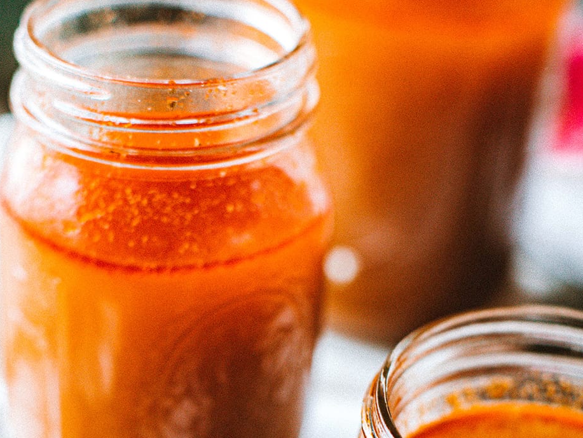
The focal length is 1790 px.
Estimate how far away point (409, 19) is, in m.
0.47
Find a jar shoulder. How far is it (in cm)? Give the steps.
Position in the image: (163, 201)
Edge pixels: (1, 197), (328, 205)
Size in the image = √((328 - 1)² + (205 - 197)²) = 327 px
Real size ≈ 7.7 cm
Distance = focal length × real size / size in the image = 1790 × 7.7 / 327 = 42.1 cm
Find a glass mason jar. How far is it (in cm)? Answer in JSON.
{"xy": [160, 231], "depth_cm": 41.5}
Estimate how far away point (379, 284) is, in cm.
53.2
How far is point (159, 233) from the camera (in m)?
0.41
